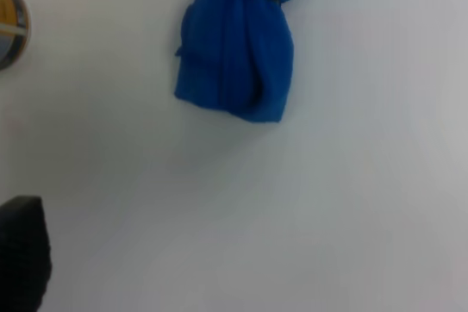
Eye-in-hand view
The gold can at 3,15: how far above or below the gripper axis, as the wrist camera sees it, in centimetres?
Answer: up by 0.2
Along the gripper's forward direction, how far do the fingertips have left to the gold can at 3,15, in centimetres? Number only.
Answer: 23.0
Distance the end effector must still advance to come level with the cloth at 234,53, in centimetres? Number only.
Answer: 18.1
gripper to the cloth at 234,53: go left or go right?
Answer: left
Relative to the gripper, how far over to the left or right is the gold can at 3,15, in centimetres?
Answer: left by 16.0
